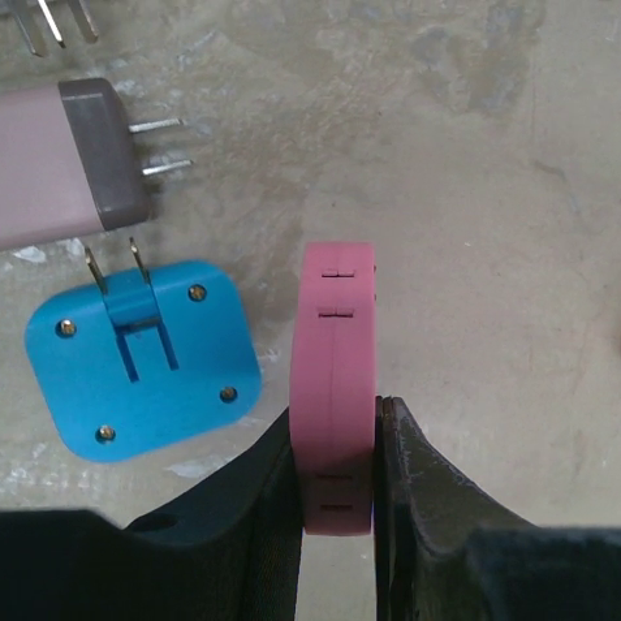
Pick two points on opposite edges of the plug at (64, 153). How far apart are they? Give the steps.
Physical size ~ 4.0 cm
Edge pixels: (51, 85), (80, 236)
Apparent size = sqrt((80 - 51)**2 + (236 - 85)**2) = 154 px
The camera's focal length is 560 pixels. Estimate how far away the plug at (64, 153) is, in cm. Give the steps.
Distance from the camera = focal length * physical size / apparent size = 560 * 4.0 / 154 = 14.5 cm
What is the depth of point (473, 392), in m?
0.24
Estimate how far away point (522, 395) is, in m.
0.25
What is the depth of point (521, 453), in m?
0.25
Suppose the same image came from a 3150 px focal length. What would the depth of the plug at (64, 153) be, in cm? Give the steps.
Distance from the camera = focal length * physical size / apparent size = 3150 * 4.0 / 154 = 81.8 cm
